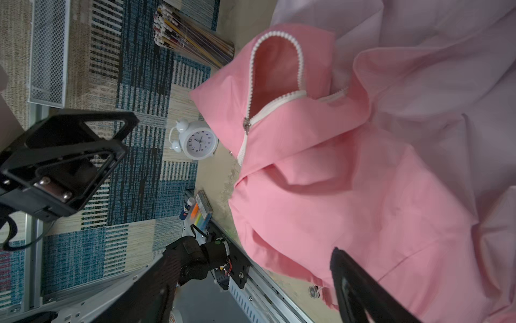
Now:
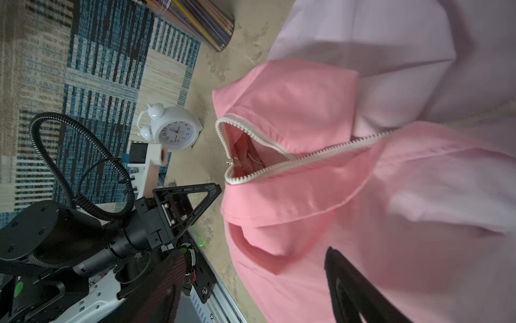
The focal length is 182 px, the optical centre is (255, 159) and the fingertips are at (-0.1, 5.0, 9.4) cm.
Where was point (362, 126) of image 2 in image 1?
[338, 79]
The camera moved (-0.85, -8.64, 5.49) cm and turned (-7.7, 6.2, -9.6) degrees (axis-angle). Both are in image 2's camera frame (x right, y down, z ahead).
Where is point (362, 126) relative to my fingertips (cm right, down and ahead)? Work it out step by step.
Match in image 1: (338, 79)
Lens distortion: small, but non-square pixels can throw off triangulation
Depth by eye ≈ 18.5 cm
Right of the camera ≈ 11.0 cm
Down from the camera ≈ -3.2 cm
From the fingertips = (right, down, depth) - fingertips = (11.0, -3.2, 18.5) - (-0.1, 5.0, 9.4) = (11.1, -8.2, 9.1) cm
Would closing now pinch that exact spot? no
